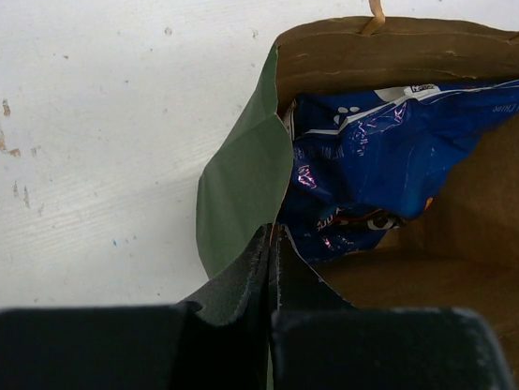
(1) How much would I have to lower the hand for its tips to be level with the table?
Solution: 232 millimeters
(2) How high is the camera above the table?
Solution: 378 millimeters
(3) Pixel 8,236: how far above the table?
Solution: 0 millimeters
